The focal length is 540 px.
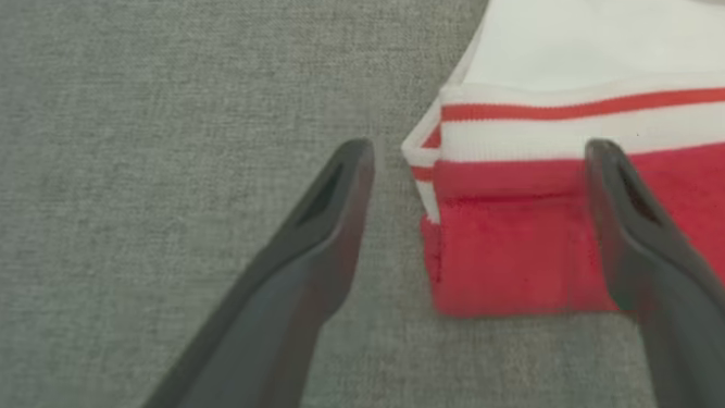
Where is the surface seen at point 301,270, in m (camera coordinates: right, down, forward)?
(-0.008, 0.009, 0.078)

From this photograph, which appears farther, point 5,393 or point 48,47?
point 48,47

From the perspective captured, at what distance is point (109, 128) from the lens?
0.156 metres

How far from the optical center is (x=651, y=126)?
0.119 metres

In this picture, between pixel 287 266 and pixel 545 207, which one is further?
pixel 545 207

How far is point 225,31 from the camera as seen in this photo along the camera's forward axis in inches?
6.33

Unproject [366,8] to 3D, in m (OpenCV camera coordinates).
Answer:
(0.001, -0.059, 0.155)

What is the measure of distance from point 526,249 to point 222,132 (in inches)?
3.37

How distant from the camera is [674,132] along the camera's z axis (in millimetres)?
118

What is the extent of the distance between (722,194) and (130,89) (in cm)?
16.0

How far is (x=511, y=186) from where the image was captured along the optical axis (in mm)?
122

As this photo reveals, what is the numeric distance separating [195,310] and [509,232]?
76 millimetres

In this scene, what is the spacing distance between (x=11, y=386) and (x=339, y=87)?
0.103m

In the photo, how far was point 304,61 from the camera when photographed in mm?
152

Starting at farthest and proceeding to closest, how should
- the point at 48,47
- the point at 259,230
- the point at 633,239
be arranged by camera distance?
the point at 48,47
the point at 259,230
the point at 633,239

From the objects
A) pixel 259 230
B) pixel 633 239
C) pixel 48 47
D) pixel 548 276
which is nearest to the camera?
pixel 633 239

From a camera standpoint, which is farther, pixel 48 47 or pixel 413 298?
pixel 48 47

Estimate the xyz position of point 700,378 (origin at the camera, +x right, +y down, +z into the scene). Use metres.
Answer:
(0.041, 0.022, 0.061)

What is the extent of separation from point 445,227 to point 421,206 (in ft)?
0.036

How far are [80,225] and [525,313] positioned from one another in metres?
0.112

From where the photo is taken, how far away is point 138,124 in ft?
0.508

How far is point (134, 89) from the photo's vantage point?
159mm

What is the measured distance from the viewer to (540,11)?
132mm
